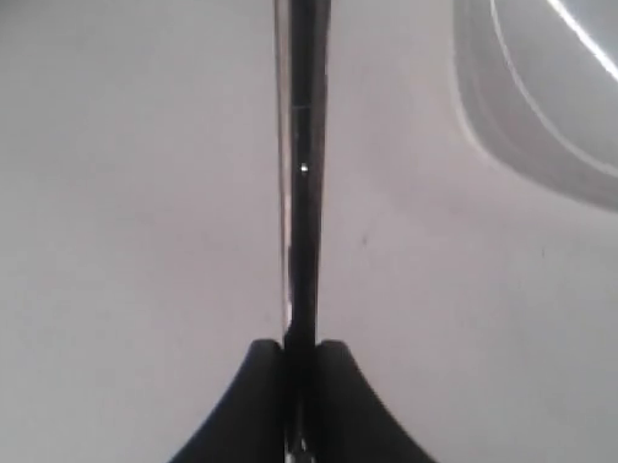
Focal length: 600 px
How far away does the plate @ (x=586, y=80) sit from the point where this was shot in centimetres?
29.8
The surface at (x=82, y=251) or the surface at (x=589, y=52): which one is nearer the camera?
surface at (x=82, y=251)
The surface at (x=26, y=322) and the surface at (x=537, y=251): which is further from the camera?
surface at (x=537, y=251)
